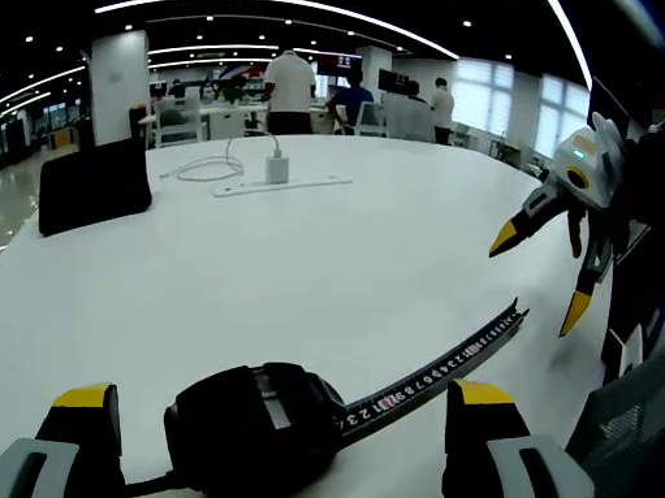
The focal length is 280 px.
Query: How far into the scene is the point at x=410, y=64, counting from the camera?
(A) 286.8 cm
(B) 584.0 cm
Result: B
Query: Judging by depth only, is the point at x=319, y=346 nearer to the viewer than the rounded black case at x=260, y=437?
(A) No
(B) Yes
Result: A
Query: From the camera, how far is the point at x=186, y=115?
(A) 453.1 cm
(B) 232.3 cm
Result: B
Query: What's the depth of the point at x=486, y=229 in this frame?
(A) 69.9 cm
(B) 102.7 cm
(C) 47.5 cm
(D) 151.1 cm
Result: C
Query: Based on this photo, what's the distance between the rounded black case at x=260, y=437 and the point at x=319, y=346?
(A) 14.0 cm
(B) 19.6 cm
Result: A
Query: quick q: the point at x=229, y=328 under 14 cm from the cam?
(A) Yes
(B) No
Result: B
